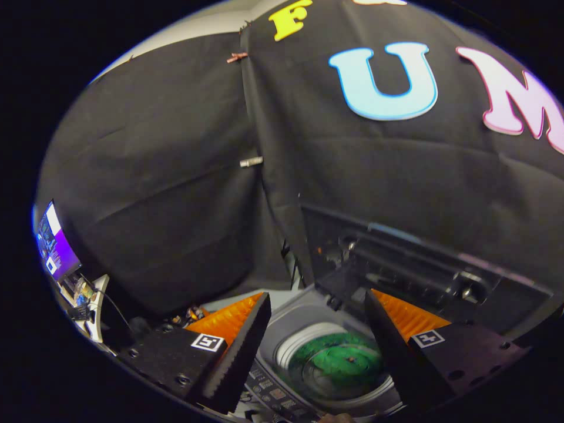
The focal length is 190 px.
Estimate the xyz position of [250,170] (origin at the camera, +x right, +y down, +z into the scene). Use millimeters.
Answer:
(-160, -229, 924)

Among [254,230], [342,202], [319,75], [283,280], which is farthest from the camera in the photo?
[283,280]

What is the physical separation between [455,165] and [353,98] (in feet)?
1.262

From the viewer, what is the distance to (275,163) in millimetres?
883

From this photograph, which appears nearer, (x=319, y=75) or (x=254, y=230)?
(x=319, y=75)

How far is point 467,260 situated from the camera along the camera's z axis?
10.6 cm

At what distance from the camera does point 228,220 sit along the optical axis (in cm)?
94.8

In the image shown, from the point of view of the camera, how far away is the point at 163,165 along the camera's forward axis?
72.5 centimetres

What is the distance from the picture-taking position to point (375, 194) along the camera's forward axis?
1.946 feet

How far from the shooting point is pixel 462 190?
34.1 centimetres

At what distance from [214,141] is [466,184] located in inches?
38.38

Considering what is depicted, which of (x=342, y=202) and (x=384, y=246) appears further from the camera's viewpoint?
(x=342, y=202)

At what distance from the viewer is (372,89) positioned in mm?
414

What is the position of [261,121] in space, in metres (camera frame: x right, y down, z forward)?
(-0.112, -0.475, 0.799)

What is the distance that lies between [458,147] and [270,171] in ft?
2.558

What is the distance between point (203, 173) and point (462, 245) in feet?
3.468

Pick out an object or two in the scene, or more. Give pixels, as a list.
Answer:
- open washing machine (289, 338)

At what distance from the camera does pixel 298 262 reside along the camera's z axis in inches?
43.60
